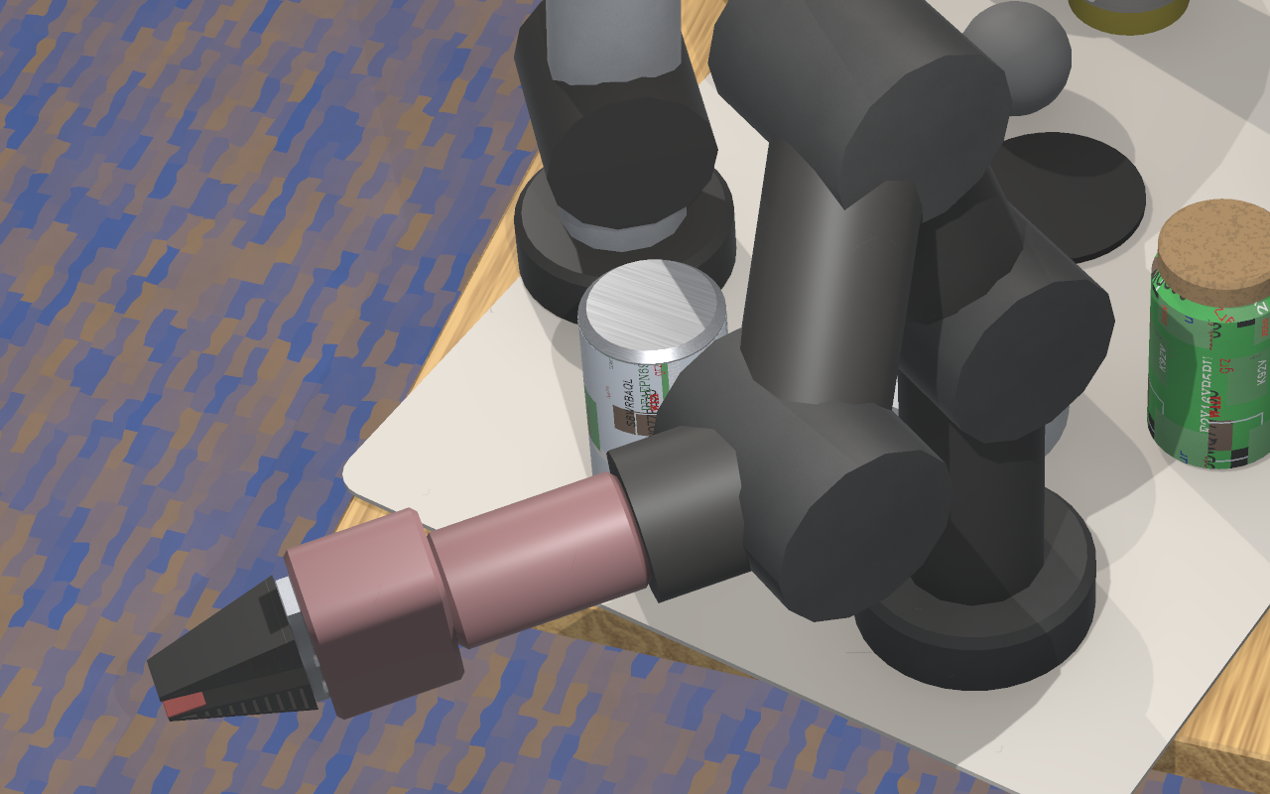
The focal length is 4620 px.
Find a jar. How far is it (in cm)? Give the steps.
Location: (1211, 335)
Opposite edges: (1208, 199), (1208, 467)
Size in pixels = 467 − 199 = 268 px
True size ≈ 12.7 cm
Depth = focal length × true size ÷ size in pixels = 4620 × 12.7 ÷ 268 = 218.9 cm
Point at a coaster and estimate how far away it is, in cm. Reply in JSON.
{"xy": [1073, 191], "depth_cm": 225.0}
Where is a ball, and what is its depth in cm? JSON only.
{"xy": [1024, 52], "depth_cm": 225.6}
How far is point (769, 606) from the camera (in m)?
2.08
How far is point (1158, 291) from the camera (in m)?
2.06
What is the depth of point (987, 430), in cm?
191.7
